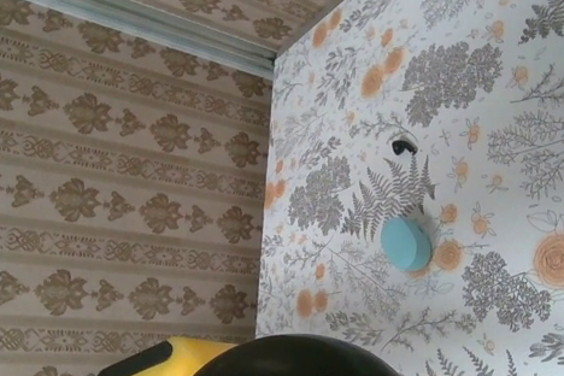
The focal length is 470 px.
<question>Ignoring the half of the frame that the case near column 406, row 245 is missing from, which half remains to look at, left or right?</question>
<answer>right</answer>
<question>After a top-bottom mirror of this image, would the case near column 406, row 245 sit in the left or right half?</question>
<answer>right</answer>
